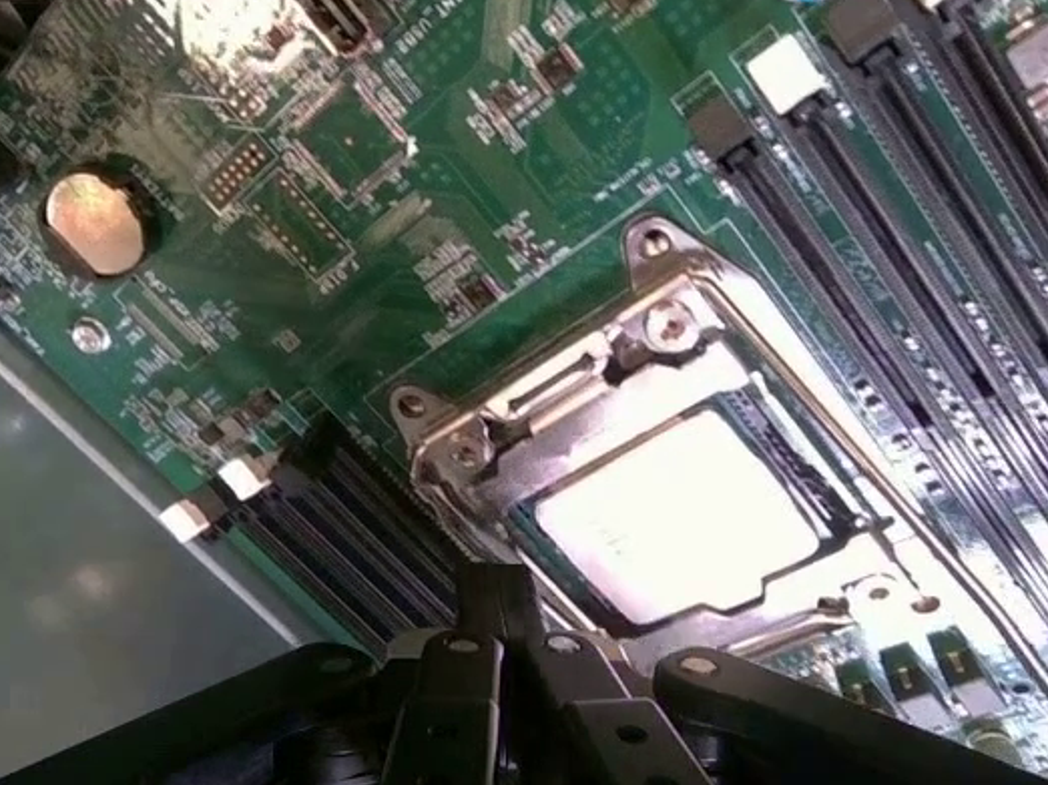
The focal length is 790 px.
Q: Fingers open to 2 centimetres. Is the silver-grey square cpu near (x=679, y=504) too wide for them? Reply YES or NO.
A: YES
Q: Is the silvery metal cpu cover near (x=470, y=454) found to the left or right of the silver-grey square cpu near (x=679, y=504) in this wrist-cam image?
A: left
